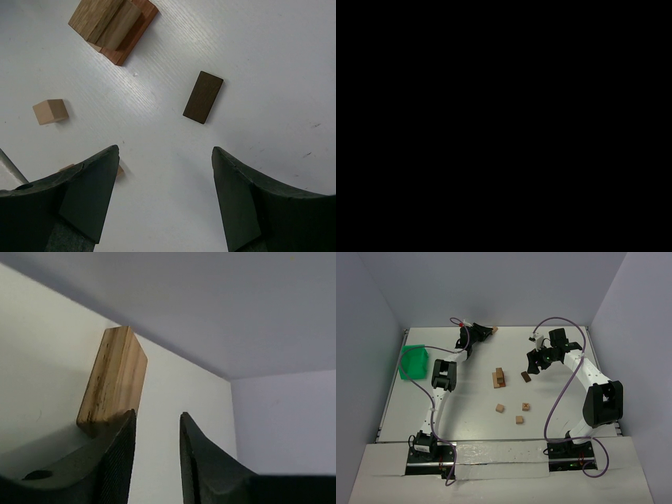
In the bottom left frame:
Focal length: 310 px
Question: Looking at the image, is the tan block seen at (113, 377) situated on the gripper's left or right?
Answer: left

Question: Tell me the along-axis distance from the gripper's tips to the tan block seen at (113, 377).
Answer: 13 mm

